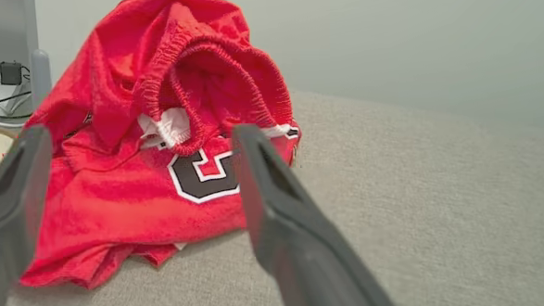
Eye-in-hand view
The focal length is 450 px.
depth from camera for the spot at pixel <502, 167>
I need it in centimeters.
44.2
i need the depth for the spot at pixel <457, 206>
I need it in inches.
14.8
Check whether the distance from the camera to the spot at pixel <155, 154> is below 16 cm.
No
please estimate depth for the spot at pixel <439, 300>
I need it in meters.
0.296
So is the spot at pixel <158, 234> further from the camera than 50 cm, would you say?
No
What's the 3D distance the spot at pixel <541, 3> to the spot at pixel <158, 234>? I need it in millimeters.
711
